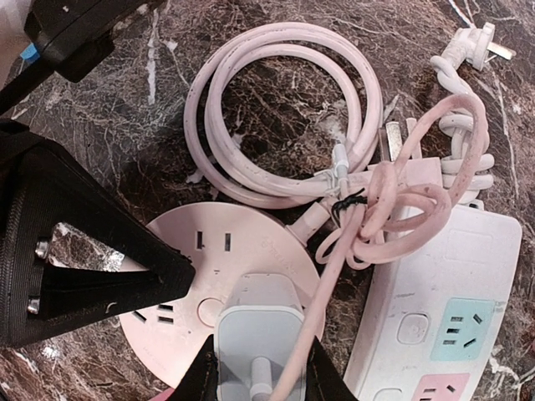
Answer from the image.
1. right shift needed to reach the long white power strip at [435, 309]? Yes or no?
yes
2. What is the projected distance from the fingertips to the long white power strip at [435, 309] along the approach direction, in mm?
~16 mm
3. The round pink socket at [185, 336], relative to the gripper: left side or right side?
left
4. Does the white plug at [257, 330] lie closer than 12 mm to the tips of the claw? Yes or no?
no
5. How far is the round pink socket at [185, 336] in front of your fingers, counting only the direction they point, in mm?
~17 mm
